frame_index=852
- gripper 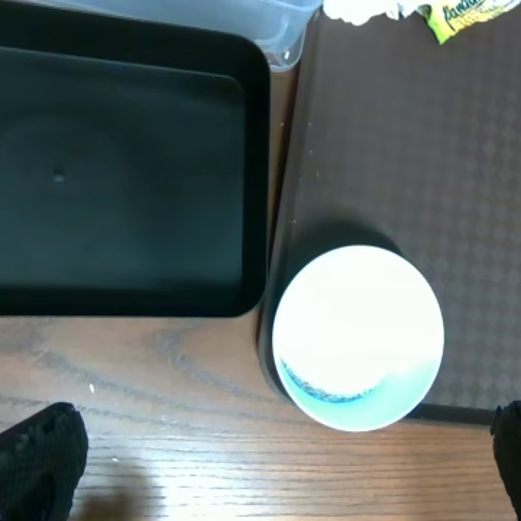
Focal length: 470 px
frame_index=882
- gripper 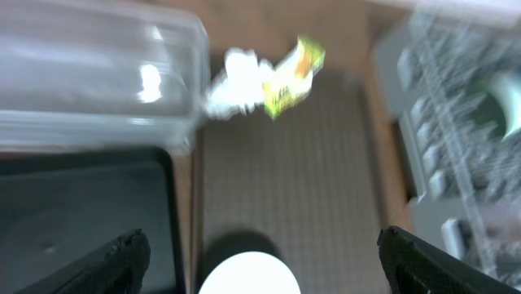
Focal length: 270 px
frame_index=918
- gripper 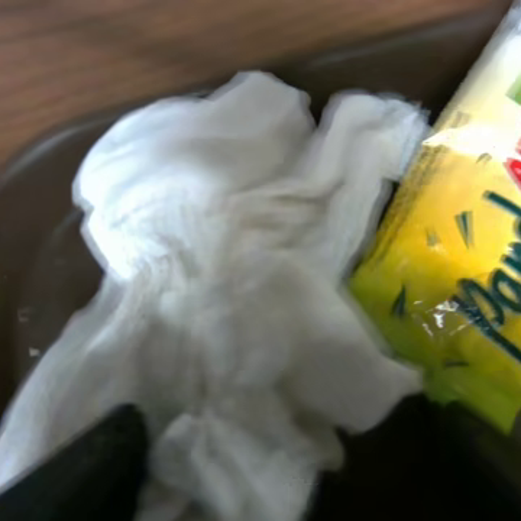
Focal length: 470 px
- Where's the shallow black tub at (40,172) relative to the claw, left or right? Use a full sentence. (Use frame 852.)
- The shallow black tub at (40,172) is positioned to the gripper's left.
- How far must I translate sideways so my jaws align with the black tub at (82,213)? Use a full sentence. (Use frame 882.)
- Relative to the jaws, the side-to-side position of the black tub at (82,213) is 8.1 inches left.
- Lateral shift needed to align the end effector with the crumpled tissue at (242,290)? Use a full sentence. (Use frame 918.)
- The side-to-side move that centers the gripper on the crumpled tissue at (242,290) is 0.3 inches left.
